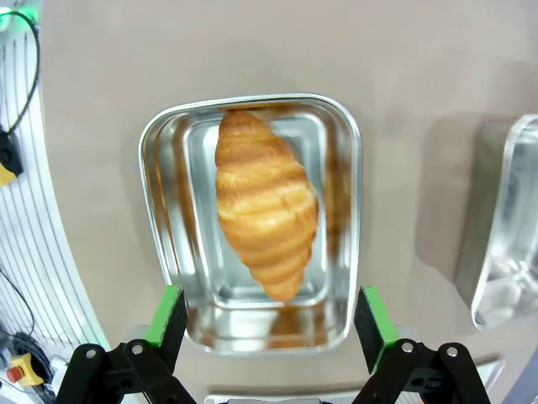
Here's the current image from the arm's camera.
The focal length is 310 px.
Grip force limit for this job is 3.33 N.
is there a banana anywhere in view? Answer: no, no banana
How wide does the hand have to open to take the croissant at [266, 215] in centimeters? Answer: 6.5
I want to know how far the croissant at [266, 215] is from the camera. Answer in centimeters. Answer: 18.6
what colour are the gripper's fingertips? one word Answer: Green
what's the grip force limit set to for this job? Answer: The grip force limit is 3.33 N.
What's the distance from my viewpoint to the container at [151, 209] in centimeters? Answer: 17.7
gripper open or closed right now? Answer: it's open
